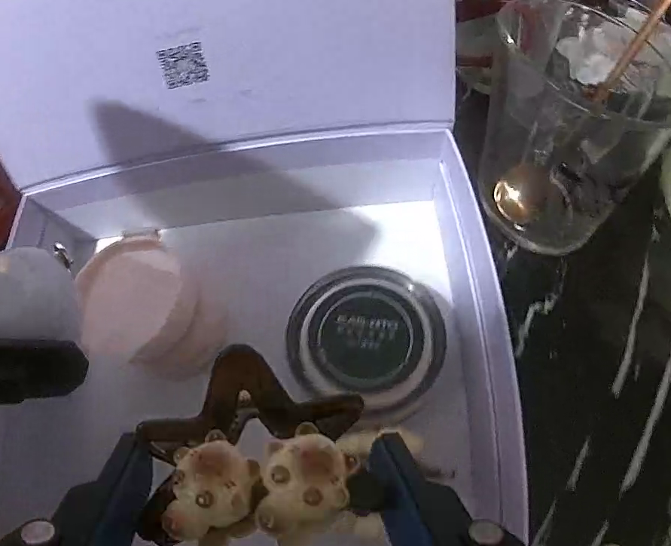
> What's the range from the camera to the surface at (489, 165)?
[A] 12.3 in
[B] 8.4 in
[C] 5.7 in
[B]
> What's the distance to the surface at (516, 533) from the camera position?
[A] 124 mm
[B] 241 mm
[A]
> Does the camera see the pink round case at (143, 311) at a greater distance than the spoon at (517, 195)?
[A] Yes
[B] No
[B]
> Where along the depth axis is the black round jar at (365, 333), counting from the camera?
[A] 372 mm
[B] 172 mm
[B]
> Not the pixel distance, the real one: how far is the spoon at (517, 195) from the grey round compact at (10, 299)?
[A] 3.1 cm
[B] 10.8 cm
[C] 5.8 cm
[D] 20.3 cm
[D]
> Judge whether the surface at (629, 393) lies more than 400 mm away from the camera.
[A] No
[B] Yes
[A]
